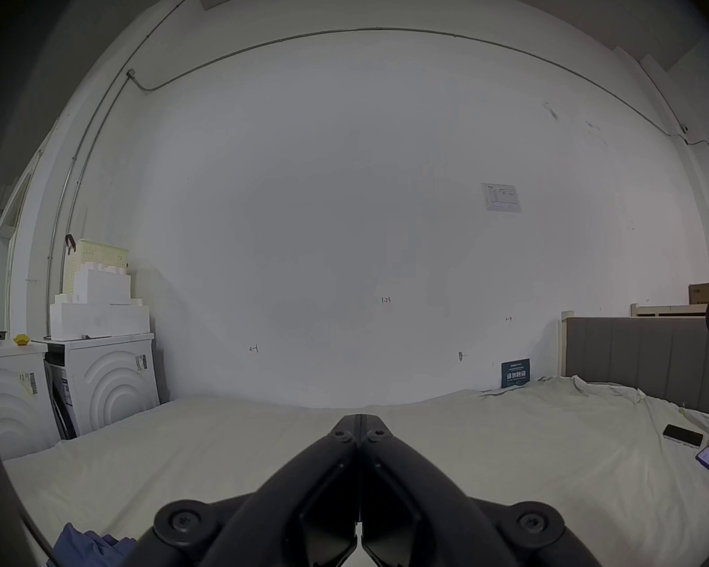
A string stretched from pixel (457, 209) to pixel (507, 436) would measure 101.0 cm.
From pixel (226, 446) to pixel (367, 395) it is 65.6 cm.
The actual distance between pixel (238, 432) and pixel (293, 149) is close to 134.9 cm.
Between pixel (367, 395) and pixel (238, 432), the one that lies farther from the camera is pixel (367, 395).
